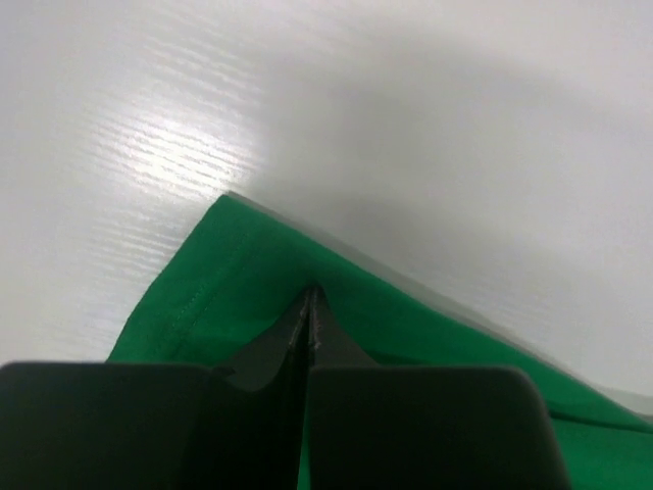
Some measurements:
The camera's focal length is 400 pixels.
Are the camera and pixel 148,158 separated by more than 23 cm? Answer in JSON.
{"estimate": false}
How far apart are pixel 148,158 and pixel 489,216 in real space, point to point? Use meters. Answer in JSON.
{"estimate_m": 0.126}
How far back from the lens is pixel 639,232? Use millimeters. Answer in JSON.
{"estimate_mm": 161}
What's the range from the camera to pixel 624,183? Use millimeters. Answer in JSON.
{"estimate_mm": 155}
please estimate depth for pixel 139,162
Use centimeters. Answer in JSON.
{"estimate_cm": 13.7}
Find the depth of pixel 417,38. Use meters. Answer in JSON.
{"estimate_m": 0.136}
